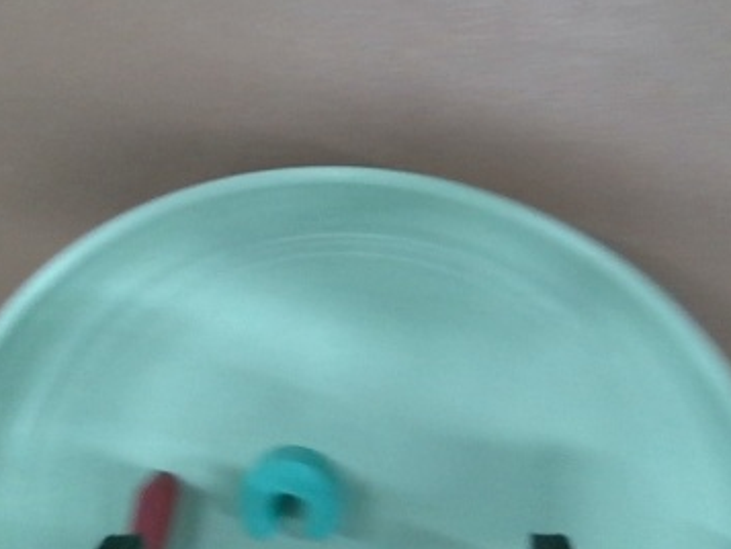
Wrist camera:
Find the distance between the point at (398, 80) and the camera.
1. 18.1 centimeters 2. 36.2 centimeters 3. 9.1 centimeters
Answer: 1.
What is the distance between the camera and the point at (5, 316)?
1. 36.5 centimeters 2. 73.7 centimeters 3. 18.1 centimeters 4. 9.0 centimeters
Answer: 3.
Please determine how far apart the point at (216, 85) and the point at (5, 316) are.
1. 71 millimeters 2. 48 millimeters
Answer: 1.
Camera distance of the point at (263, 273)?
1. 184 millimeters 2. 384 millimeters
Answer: 1.
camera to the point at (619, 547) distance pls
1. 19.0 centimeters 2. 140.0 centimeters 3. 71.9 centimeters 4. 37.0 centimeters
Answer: 1.
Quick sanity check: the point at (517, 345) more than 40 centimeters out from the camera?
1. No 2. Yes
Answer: 1.
